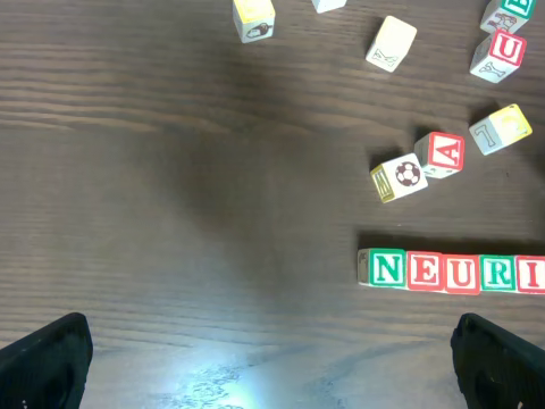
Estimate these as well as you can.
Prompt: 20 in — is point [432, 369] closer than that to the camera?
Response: yes

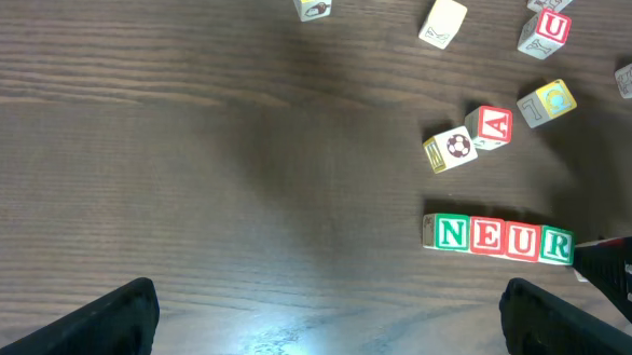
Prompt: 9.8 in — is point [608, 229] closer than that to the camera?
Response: no

